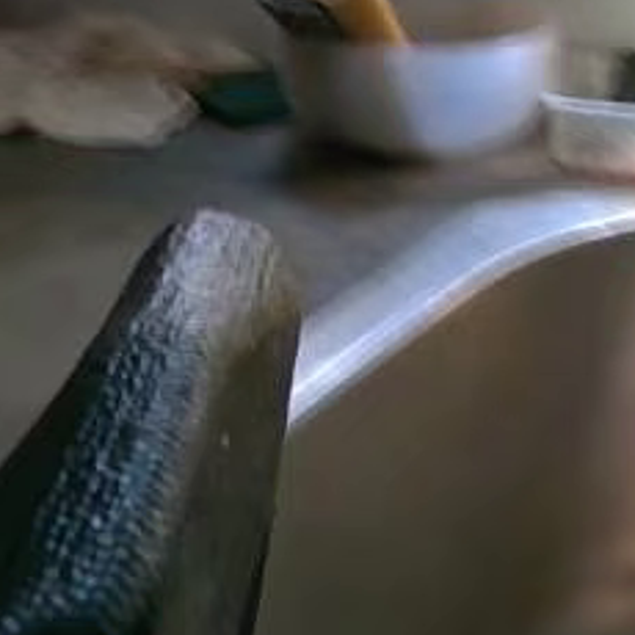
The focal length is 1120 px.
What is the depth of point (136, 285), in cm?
8.5
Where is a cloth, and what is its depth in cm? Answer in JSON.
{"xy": [92, 81], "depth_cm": 63.4}
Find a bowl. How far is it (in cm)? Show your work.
Position in the image: (456, 95)
Edges: (290, 103), (546, 84)
Apparent span = √((546 − 290)² + (103 − 84)²) = 257 px
Physical span ≈ 12.0 cm
Distance from the camera = focal length × physical span ÷ apparent span = 1120 × 12.0 ÷ 257 = 52.3 cm
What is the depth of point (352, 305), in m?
0.369
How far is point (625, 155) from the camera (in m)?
0.490
